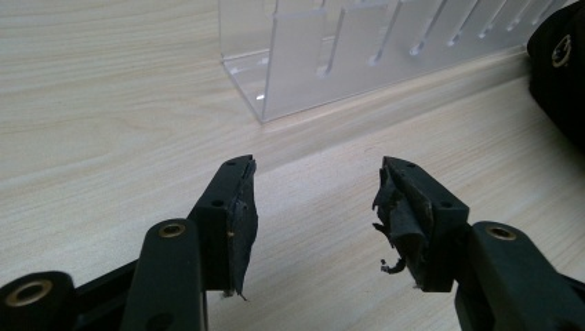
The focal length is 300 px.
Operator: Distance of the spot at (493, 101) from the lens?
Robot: around 0.246 m
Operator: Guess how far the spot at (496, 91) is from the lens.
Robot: around 0.256 m
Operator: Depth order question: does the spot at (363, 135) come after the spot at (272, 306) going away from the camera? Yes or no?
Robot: yes
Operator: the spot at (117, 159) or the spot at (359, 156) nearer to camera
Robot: the spot at (117, 159)
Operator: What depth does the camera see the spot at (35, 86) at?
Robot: around 0.178 m
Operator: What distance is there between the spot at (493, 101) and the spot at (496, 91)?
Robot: around 0.018 m
